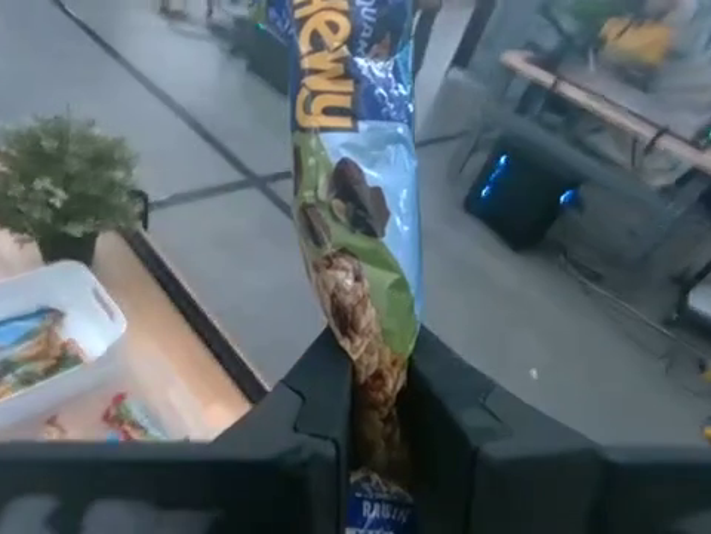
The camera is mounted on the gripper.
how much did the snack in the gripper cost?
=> can't tell from the photo
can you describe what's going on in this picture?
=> a dark gripper is holding up a chewy granola bar in a shiny wrapper. on the left there's a wooden surface with a plant and bins of packaged items, and behind it all is a grey floor with a dark box showing blue lights and some cables.
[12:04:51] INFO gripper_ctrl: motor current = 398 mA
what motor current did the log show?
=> the log shows a motor current of 398 mA.
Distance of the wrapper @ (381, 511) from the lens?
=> 8 cm
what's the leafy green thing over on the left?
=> a potted plant
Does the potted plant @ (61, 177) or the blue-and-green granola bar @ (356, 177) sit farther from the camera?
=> The potted plant
